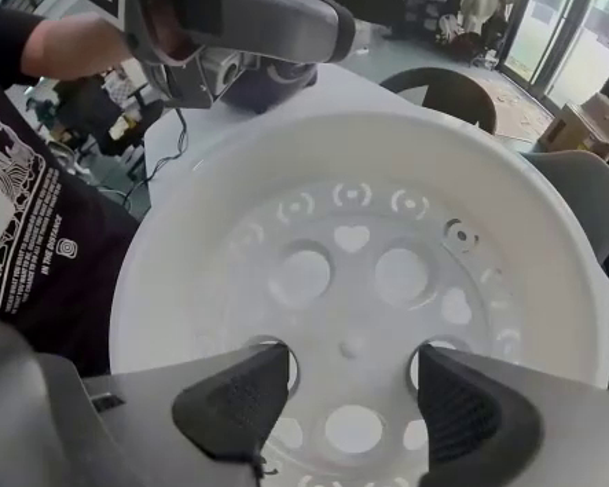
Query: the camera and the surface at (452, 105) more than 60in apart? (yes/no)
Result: No.
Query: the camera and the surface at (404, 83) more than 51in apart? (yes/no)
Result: No.
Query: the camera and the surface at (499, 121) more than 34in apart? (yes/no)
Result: Yes.
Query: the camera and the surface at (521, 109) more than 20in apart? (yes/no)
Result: Yes.
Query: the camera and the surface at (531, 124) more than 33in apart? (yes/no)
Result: Yes.
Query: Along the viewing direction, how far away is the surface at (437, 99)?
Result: I'd estimate 668mm.
